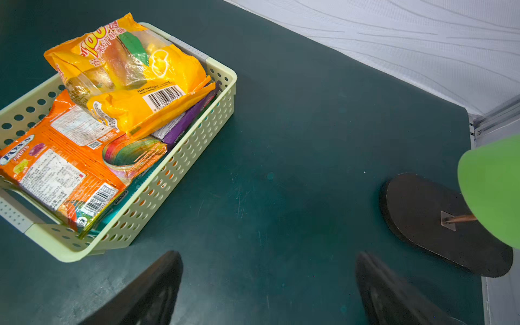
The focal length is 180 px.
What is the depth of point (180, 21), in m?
0.47
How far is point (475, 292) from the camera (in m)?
0.30
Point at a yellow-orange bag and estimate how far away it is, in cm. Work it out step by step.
Pixel: (129, 77)
Edges: (80, 105), (171, 43)
Apparent size = sqrt((171 - 80)^2 + (105 - 43)^2) = 110 px
Physical size: about 13.6 cm
Distance from the camera = focal length * physical size / apparent size = 180 * 13.6 / 110 = 22.3 cm
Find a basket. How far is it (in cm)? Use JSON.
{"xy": [58, 239], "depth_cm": 18.8}
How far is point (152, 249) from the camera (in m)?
0.26
